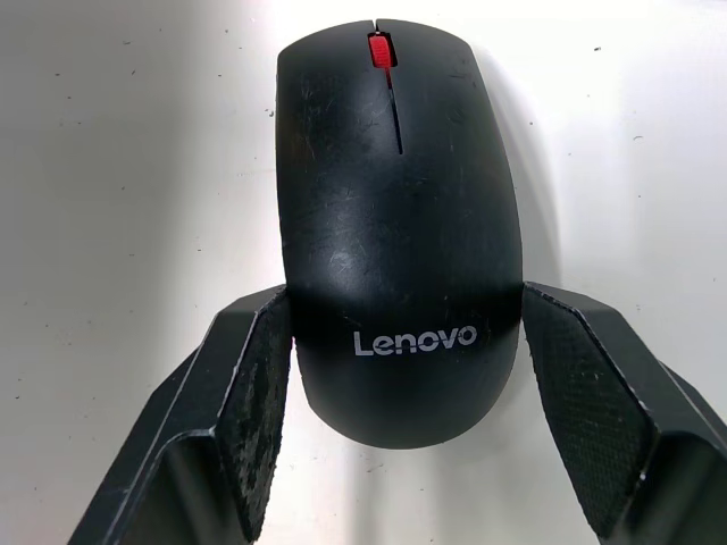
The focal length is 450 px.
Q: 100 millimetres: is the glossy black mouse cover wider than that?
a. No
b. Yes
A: a
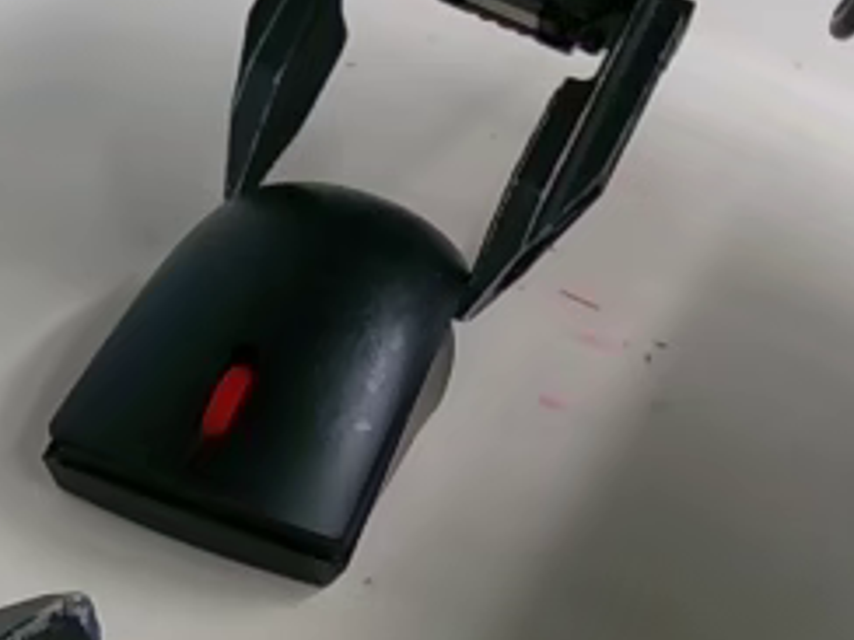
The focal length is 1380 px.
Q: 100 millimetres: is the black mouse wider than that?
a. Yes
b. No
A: b
